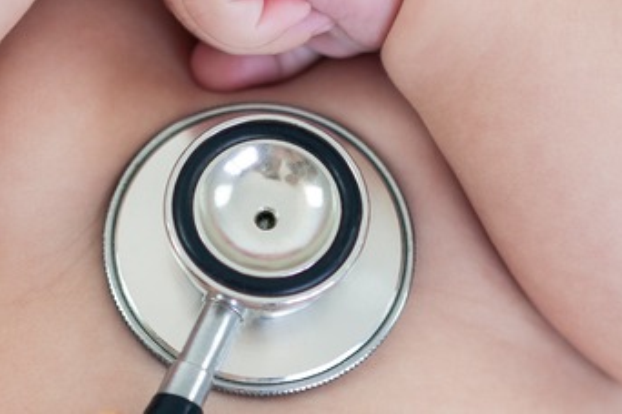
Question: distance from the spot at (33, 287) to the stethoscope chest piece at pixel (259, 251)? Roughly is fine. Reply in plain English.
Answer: That's roughly 4 cm.

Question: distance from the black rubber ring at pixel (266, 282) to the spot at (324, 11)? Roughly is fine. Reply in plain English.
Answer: That's roughly 5 cm.

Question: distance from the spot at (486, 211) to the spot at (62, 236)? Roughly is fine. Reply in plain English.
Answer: That's roughly 7 cm.

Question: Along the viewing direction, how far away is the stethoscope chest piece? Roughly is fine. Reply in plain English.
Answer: Roughly 31 cm.

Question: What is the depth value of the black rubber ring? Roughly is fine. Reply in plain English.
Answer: Estimated at 31 cm.

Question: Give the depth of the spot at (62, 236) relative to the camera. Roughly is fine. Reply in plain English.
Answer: That's 34 cm.

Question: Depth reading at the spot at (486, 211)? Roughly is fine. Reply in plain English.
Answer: Approximately 34 cm.

